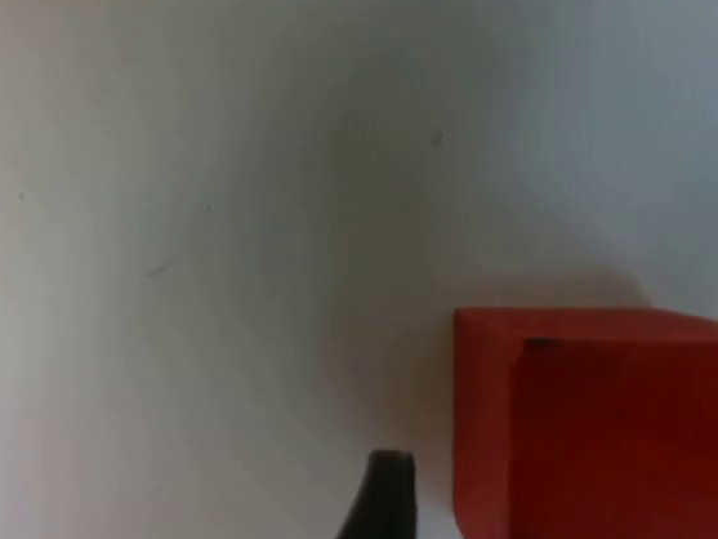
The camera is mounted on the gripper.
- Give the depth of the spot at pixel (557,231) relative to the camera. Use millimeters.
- 184 millimeters
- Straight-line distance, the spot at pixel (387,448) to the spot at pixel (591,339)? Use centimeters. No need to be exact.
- 7 centimeters
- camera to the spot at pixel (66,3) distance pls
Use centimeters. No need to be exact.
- 17 centimeters
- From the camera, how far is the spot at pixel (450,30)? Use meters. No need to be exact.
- 0.18 meters
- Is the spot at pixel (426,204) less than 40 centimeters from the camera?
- yes
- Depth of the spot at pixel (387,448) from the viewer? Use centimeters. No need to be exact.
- 18 centimeters
